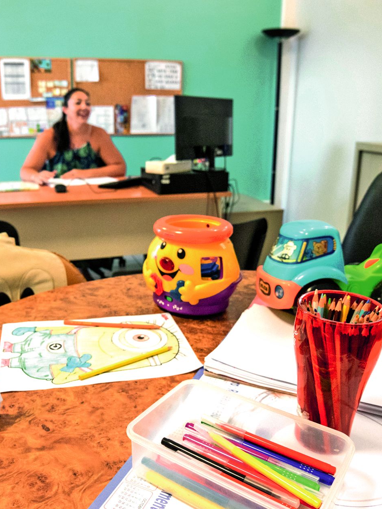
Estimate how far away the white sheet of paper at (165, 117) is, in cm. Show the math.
Edge pixels: (165, 95), (165, 134)
True span across the view ~ 32.8 cm
Span in pixels = 134 - 95 = 39 px
Focal length ~ 480 px
Distance = focal length * true span / span in pixels = 480 * 32.8 / 39 = 403.7 cm
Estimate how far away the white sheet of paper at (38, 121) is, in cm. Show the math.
Edge pixels: (37, 106), (37, 132)
True span across the view ~ 21.6 cm
Span in pixels = 132 - 106 = 26 px
Distance = focal length * true span / span in pixels = 480 * 21.6 / 26 = 398.8 cm
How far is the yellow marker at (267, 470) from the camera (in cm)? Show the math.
Edge pixels: (207, 431), (320, 505)
True span across the view ~ 12.1 cm
Span in pixels = sqrt((320 - 207)**2 + (505 - 431)**2) = 135 px
Distance = focal length * true span / span in pixels = 480 * 12.1 / 135 = 43.0 cm
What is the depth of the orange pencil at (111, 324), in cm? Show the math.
Edge pixels: (63, 321), (160, 327)
True span across the view ~ 17.1 cm
Span in pixels = sqrt((160 - 63)**2 + (327 - 321)**2) = 97 px
Distance = focal length * true span / span in pixels = 480 * 17.1 / 97 = 84.6 cm
